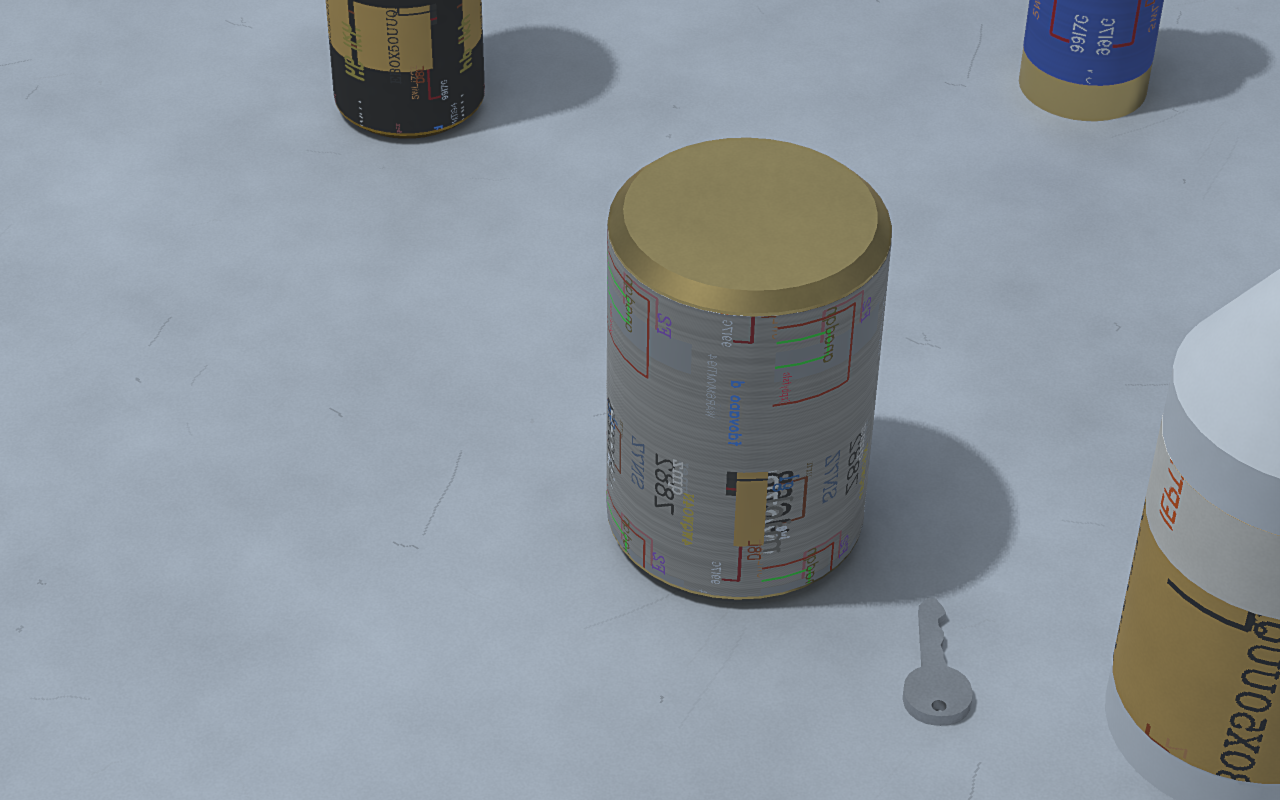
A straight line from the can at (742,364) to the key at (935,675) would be 4.1 inches long.
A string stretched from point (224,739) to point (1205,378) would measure 10.6 inches.
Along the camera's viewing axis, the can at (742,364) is 24.1 inches out.
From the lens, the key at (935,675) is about 25.6 inches away.
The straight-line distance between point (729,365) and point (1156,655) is 5.1 inches.
